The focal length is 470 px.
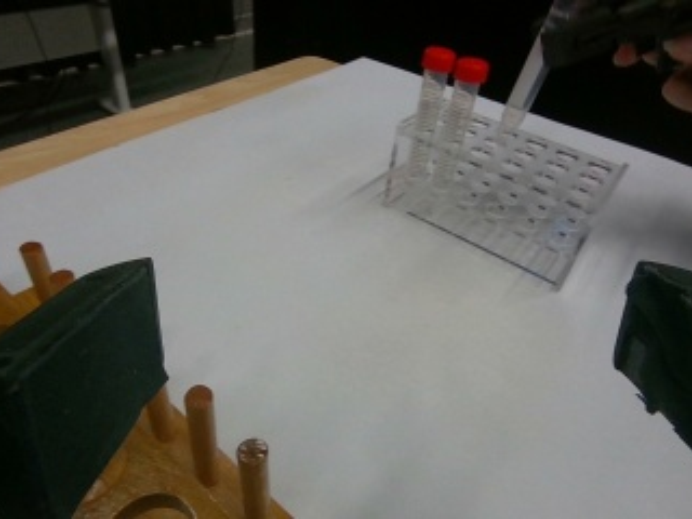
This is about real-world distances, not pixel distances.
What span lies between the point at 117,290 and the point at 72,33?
1.89m

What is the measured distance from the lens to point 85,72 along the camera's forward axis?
2066 millimetres

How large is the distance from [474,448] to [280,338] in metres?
0.12

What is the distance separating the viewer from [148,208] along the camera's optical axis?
365 millimetres

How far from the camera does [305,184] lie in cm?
41.3

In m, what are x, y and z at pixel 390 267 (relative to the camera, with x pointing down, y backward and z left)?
(0.005, -0.341, -0.032)

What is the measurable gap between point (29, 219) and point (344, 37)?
1.25 metres

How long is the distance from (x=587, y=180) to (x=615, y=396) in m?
0.15

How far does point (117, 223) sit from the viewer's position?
34.8 cm

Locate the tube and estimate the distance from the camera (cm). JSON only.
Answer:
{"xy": [526, 87], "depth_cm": 31.6}

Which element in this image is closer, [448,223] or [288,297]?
[288,297]

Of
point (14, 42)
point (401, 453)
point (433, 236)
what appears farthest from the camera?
point (14, 42)

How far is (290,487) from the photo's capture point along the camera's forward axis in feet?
0.71

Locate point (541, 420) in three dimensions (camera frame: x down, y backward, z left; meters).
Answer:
(0.088, -0.255, -0.107)

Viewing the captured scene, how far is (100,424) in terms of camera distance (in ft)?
0.23

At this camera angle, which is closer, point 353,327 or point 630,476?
point 630,476

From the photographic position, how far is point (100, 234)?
336mm

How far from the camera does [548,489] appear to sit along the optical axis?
8.87 inches
